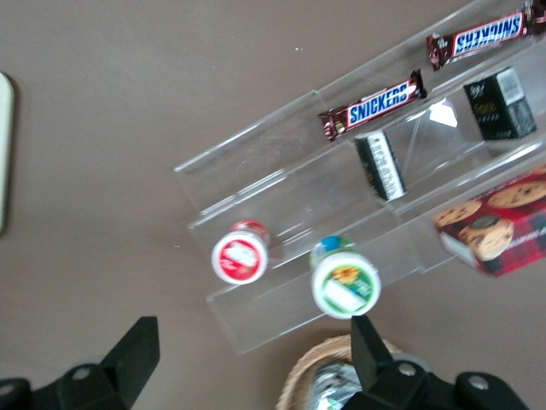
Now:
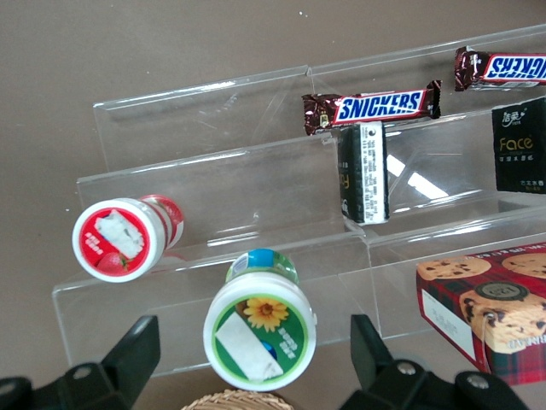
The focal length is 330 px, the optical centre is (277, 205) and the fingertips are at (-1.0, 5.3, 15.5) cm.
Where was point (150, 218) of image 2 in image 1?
[256, 239]
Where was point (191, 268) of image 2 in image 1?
[286, 262]
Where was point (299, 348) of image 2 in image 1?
[370, 287]
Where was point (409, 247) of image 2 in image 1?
[427, 203]
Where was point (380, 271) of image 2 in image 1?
[411, 224]
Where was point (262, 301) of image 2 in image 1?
[342, 269]
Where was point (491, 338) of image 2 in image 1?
[480, 253]
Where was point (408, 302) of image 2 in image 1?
[436, 242]
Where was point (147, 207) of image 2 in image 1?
[250, 233]
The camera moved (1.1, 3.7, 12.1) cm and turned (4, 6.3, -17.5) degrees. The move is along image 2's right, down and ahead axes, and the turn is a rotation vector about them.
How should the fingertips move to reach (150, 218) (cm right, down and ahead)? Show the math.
In image 1: (256, 239)
Lens distortion: small
Corrected for the turn = (256, 239) rotated by (-4, -6.3, 17.5) degrees = (206, 249)
Parallax in x = 206 − 150 = 56 px
Pixels from centre = 206 − 277 = -71 px
Depth = (focal length × move right − pixels from centre × move ahead) ÷ parallax = (330 × 1.1 − (-71) × 12.1) ÷ 56 = (363 − (-859.1)) ÷ 56 = 1222.1 ÷ 56 = 21.8 cm
Right of the camera = (x − centre x) × depth ÷ focal length = (150 − 277) × 21.8 ÷ 330 = -8.4 cm
Down from the camera = (y − centre y) × depth ÷ focal length = (218 − 205) × 21.8 ÷ 330 = 0.9 cm
Offset = (right, down, depth) − fingertips = (-8.4, 0.9, 21.8) − (-1.0, 5.3, 15.5) = (-7.4, -4.4, 6.3) cm
Between the fingers? no
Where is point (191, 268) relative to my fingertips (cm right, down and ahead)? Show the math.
In image 1: (286, 262)
Lens distortion: small
Corrected for the turn = (286, 262) rotated by (-4, -6.3, 17.5) degrees = (229, 281)
Parallax in x = 229 − 191 = 38 px
Pixels from centre = 229 − 277 = -48 px
Depth = (focal length × move right − pixels from centre × move ahead) ÷ parallax = (330 × 1.1 − (-48) × 12.1) ÷ 38 = (363 − (-580.8)) ÷ 38 = 943.8 ÷ 38 = 24.8 cm
Right of the camera = (x − centre x) × depth ÷ focal length = (191 − 277) × 24.8 ÷ 330 = -6.5 cm
Down from the camera = (y − centre y) × depth ÷ focal length = (268 − 205) × 24.8 ÷ 330 = 4.7 cm
Offset = (right, down, depth) − fingertips = (-6.5, 4.7, 24.8) − (-1.0, 5.3, 15.5) = (-5.5, -0.6, 9.3) cm
Between the fingers? no
